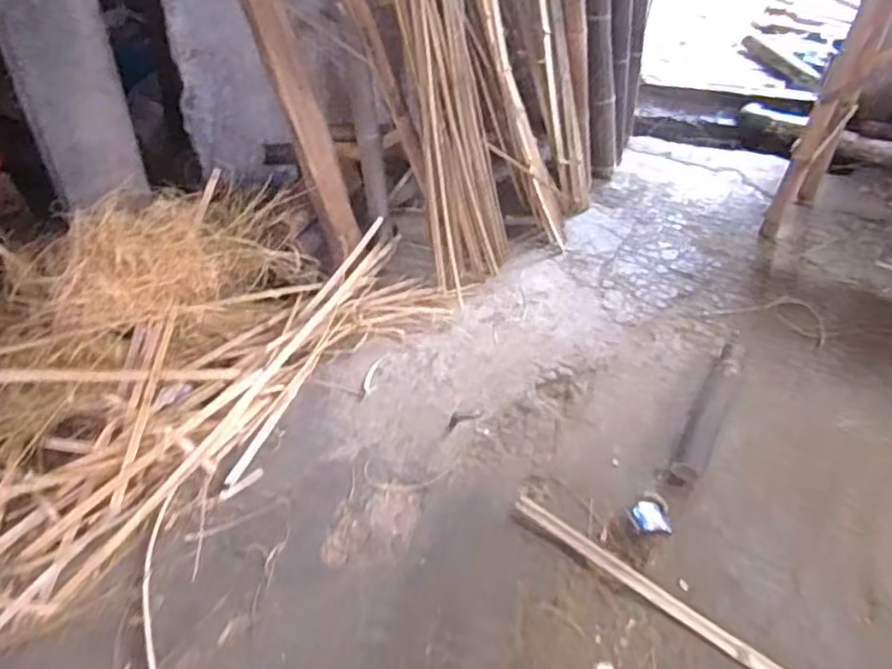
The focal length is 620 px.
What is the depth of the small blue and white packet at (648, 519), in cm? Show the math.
Endpoints: (628, 517), (668, 517)
Real size ≈ 8.9 cm
Apparent size = 668 − 628 = 40 px
Depth = focal length × real size ÷ apparent size = 620 × 8.9 ÷ 40 = 137.9 cm
